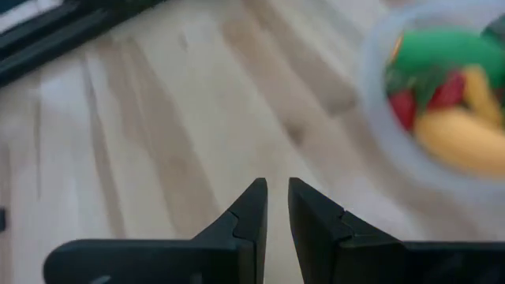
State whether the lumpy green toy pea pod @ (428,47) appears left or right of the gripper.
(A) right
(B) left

A

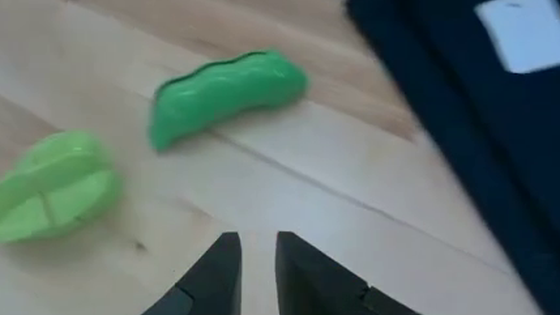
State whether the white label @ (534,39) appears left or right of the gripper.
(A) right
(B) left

A

